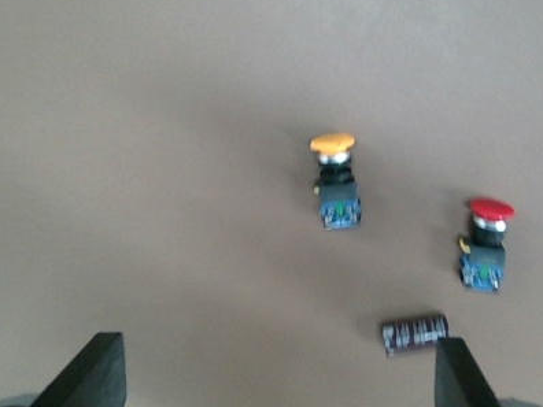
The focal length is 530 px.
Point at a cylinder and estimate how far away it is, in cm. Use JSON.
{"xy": [416, 335], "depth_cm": 49.3}
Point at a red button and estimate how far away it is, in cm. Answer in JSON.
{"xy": [487, 244], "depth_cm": 47.4}
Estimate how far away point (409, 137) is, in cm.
48.6
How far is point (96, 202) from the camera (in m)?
0.515
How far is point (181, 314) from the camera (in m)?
0.530
